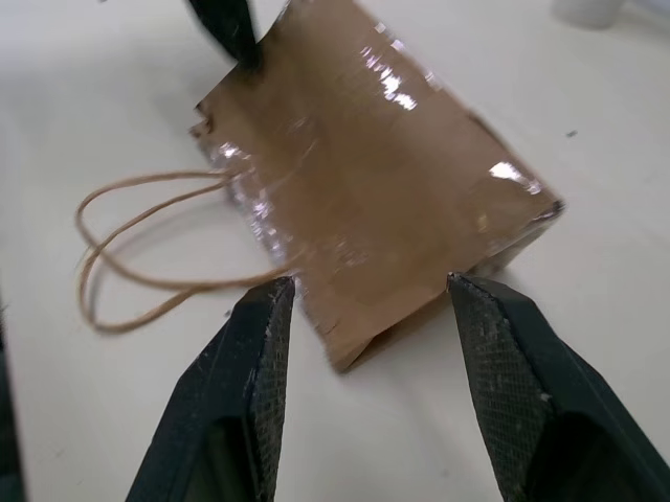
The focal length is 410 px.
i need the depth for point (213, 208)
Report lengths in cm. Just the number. 25.9
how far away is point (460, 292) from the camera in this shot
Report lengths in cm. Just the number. 9.6
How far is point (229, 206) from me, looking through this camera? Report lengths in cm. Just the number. 26.2
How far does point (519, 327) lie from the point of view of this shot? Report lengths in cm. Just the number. 7.0
